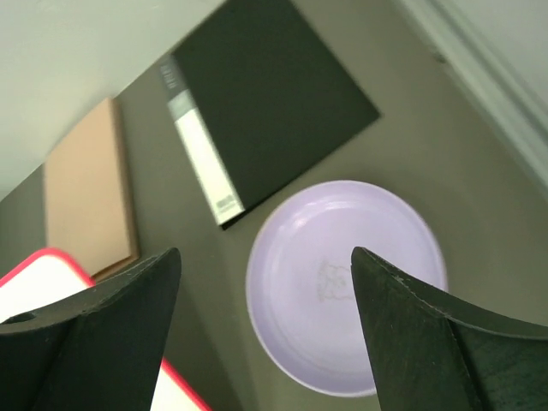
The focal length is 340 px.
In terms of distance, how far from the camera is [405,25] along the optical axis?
0.383 m

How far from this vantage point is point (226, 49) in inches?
19.56

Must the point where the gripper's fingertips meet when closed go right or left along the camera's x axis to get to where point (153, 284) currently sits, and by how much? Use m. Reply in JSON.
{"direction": "left", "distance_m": 0.037}

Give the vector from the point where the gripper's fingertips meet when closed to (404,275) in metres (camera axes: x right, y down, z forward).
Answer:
(0.046, 0.002, -0.040)

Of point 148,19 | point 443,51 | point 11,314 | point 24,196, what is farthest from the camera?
point 24,196

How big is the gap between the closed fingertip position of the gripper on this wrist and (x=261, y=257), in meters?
0.236

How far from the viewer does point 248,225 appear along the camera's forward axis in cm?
42.9

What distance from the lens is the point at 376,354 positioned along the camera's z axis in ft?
0.374

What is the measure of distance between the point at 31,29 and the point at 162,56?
0.185m

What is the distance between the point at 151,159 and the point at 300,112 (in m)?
0.266

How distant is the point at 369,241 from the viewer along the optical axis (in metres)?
0.342

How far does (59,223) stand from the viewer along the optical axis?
61.9 centimetres

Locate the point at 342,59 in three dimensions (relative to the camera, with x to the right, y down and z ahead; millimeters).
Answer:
(84, -184, 412)

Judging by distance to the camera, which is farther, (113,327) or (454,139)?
(454,139)

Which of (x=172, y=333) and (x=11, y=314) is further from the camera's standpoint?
(x=172, y=333)

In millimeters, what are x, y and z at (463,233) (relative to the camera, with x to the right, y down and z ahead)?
(179, 24, 315)

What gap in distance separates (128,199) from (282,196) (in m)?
0.272

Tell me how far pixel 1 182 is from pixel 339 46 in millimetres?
738

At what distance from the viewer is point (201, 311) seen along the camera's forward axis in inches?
17.26

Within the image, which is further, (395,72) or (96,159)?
(96,159)

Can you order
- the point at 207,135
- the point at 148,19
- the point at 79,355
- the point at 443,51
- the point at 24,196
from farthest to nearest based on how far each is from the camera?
the point at 24,196 > the point at 148,19 > the point at 207,135 > the point at 443,51 > the point at 79,355

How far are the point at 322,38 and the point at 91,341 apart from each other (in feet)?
1.469

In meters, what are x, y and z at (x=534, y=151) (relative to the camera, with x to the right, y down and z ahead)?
(0.237, -0.051, 0.302)

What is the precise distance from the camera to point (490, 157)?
1.039 feet

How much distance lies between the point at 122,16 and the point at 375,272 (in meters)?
0.565

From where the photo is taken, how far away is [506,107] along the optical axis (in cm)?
32.3

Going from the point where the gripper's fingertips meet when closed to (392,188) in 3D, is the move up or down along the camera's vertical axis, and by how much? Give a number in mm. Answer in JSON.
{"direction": "up", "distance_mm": 41}
